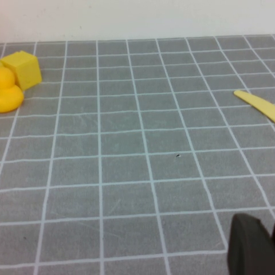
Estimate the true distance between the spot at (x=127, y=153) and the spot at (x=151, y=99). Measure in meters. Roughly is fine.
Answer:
0.12 meters
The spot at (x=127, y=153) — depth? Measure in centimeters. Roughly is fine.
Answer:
38 centimeters
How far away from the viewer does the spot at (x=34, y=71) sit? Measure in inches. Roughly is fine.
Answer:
19 inches
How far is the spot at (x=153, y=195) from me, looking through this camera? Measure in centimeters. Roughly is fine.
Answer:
33 centimeters
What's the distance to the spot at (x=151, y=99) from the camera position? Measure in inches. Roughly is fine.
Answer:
18 inches
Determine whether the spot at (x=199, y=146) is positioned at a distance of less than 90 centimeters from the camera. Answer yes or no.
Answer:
yes
